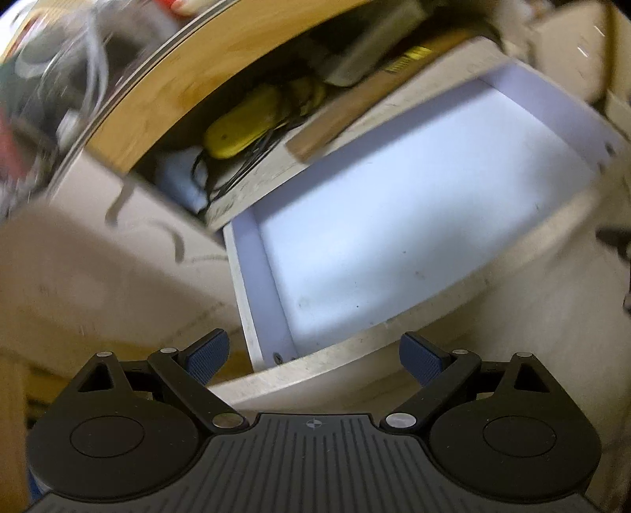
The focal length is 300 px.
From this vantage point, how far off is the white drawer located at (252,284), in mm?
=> 288 mm.
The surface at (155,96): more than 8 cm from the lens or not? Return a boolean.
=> True
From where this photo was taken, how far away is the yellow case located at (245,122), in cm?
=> 27.5 cm.
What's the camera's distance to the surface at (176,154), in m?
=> 0.276 m.
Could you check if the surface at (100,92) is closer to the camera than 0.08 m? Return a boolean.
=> False
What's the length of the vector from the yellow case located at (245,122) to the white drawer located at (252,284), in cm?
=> 16.9 cm.
